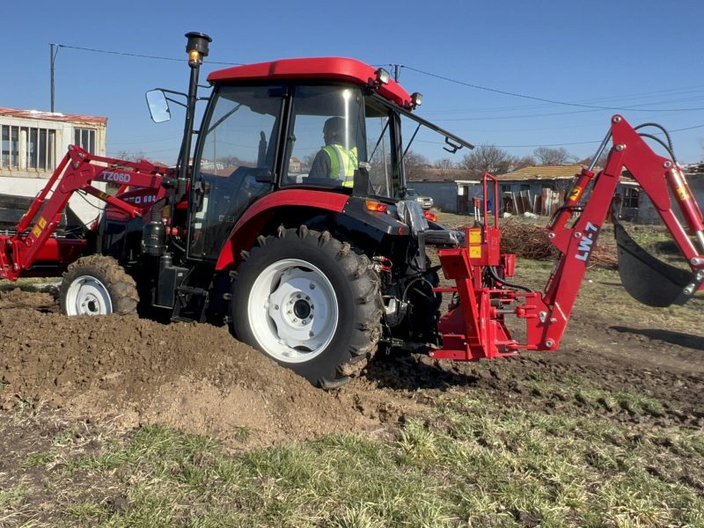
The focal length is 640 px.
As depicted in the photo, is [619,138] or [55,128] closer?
[619,138]

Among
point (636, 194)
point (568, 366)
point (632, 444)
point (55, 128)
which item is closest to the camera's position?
point (632, 444)

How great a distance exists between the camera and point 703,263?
14.4 feet

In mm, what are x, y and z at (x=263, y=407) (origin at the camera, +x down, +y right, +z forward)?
(922, -567, 4109)

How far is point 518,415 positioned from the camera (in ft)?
14.7

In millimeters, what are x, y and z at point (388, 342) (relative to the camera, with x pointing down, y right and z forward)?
(598, 277, 4871)

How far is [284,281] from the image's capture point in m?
4.85

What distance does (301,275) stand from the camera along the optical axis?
15.7ft

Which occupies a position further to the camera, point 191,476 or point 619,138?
point 619,138

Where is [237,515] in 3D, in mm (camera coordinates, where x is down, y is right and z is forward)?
(1142, -522, 2914)

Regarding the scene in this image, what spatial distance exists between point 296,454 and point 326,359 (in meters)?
1.07

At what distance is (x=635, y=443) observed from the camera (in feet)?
13.4

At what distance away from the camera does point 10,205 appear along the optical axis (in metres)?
9.04

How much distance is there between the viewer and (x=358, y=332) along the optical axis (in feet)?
14.4

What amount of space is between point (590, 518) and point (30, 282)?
29.3ft

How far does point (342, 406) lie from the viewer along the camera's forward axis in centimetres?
440

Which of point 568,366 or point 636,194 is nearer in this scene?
point 568,366

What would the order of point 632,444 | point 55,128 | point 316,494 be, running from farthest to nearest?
point 55,128, point 632,444, point 316,494

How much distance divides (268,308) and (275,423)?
3.70 feet

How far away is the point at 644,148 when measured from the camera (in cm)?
457

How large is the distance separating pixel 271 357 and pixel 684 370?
13.6 feet

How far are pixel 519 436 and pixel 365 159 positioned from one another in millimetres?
2483

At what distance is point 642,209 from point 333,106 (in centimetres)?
2993
